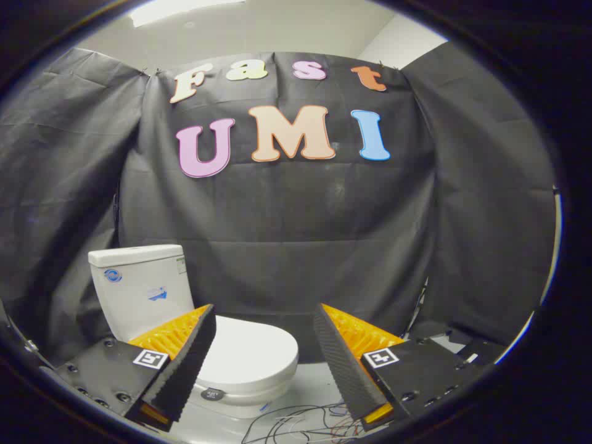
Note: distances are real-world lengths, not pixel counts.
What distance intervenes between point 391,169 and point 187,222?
0.935 metres

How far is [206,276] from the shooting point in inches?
31.60

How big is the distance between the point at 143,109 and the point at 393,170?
4.455 ft

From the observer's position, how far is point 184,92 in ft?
2.410

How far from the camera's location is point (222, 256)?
2.634ft

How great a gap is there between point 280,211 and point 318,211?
15.0cm

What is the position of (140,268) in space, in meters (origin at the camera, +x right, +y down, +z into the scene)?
(-0.462, 0.159, 0.461)

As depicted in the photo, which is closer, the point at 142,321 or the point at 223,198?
the point at 142,321

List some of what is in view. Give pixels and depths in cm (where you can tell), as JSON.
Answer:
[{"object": "floor", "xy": [315, 388]}, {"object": "toilet lid", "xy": [250, 354]}, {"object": "booth wall", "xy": [278, 227], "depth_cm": 80.3}]

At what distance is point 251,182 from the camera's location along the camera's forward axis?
785mm

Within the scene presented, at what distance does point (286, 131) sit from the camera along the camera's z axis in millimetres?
761

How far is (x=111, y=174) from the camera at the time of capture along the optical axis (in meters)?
0.642

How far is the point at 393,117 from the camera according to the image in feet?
2.580

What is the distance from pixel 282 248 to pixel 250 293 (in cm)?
27.1

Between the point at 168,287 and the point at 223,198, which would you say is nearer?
the point at 168,287

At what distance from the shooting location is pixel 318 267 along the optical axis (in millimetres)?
816

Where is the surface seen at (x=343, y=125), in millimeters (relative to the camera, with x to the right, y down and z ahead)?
(224, -487, 783)
